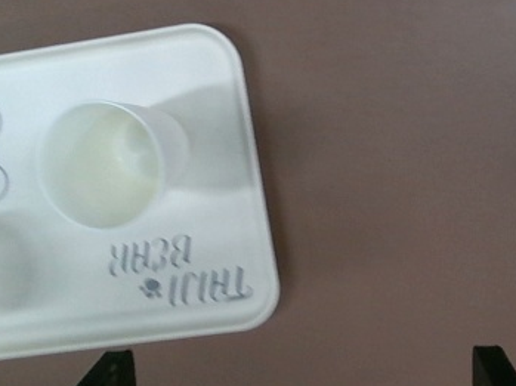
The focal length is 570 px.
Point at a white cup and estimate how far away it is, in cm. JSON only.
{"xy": [111, 158], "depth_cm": 41.4}
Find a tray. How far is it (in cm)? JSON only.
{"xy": [59, 286], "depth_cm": 42.9}
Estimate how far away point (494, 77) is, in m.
0.396
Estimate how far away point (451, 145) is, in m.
0.403
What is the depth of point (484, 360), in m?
0.138
